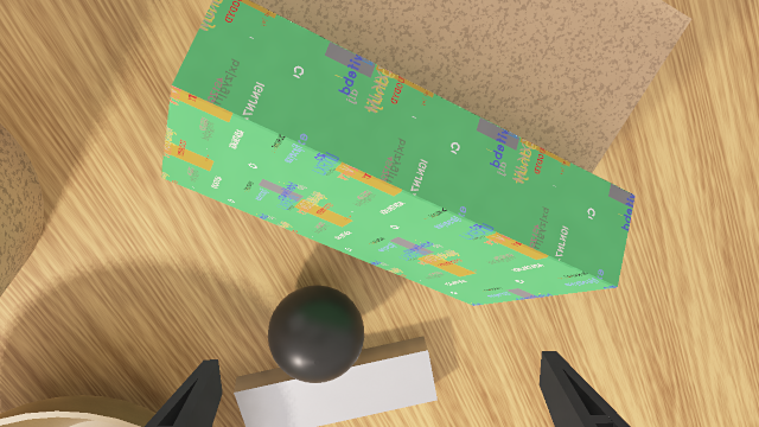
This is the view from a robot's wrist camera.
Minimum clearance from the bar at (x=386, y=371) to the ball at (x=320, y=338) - 0.9 cm
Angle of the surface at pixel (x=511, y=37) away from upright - 90°
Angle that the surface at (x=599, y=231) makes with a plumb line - 53°
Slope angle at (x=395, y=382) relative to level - 0°
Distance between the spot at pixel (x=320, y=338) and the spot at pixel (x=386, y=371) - 5.8 cm
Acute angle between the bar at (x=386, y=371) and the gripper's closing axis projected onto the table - 9°
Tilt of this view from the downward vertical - 23°
